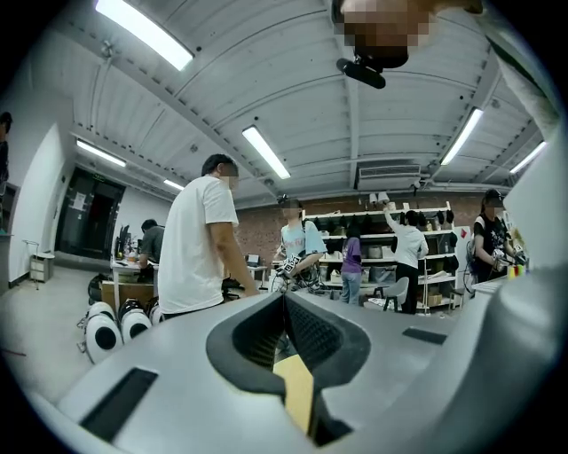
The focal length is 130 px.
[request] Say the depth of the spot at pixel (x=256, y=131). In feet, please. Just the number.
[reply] 4.7
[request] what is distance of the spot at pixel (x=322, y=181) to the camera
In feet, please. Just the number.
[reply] 10.3
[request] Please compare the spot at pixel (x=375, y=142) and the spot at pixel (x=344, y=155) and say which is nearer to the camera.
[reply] spot at pixel (x=375, y=142)
